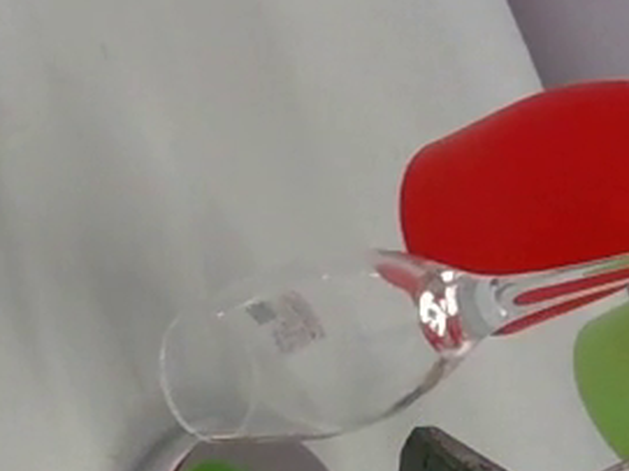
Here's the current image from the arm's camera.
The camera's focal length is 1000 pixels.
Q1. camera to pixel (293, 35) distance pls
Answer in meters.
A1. about 0.698 m

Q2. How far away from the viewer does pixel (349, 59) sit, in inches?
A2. about 28.8 in

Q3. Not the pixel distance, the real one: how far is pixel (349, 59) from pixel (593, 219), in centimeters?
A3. about 40.4 cm

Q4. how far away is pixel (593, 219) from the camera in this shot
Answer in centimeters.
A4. about 35.1 cm

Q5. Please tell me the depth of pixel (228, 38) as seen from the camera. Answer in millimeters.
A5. about 649 mm

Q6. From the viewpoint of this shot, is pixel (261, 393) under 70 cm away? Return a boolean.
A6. true

